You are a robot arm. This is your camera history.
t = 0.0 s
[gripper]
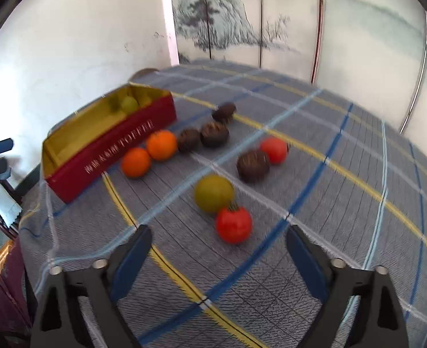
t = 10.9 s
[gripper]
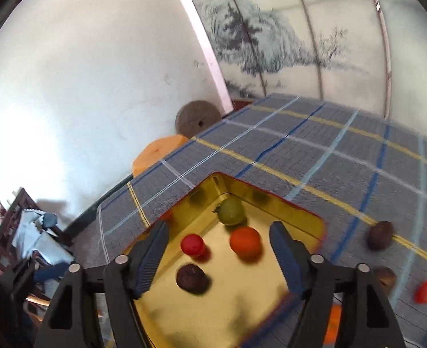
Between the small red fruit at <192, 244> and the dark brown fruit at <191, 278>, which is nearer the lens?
The dark brown fruit
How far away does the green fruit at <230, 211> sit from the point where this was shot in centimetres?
21.9 cm
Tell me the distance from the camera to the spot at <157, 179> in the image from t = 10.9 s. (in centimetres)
39.4 cm
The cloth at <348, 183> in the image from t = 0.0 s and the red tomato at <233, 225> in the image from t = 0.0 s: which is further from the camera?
The cloth
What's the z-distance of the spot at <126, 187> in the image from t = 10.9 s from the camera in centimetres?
41.8 cm
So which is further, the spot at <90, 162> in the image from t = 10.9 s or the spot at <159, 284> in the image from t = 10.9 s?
The spot at <90, 162> in the image from t = 10.9 s
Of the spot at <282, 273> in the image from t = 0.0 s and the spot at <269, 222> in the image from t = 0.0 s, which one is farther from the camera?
The spot at <269, 222> in the image from t = 0.0 s
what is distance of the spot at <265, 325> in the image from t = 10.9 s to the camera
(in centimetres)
12.2 cm
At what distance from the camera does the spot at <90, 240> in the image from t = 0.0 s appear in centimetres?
14.6 cm
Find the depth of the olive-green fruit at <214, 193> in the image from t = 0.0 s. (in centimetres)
14.6 cm
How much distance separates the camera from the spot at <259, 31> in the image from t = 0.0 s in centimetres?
83.8 cm
